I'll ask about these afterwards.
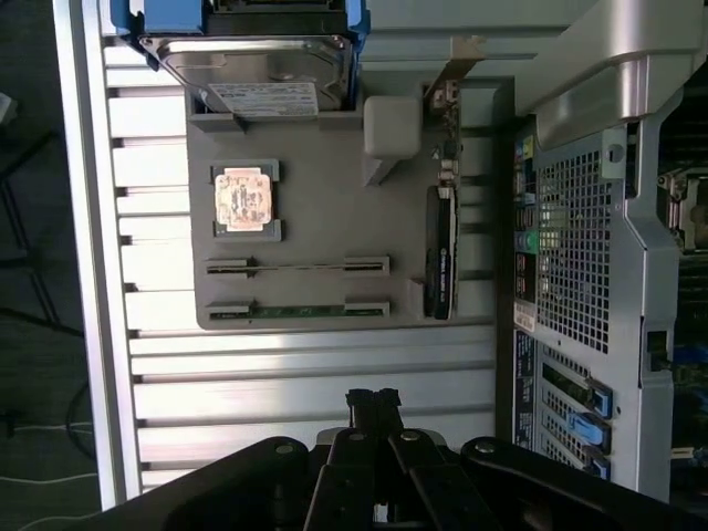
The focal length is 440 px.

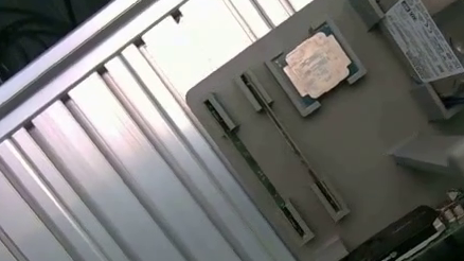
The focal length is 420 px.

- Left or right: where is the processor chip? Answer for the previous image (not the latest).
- left
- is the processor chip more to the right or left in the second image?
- right
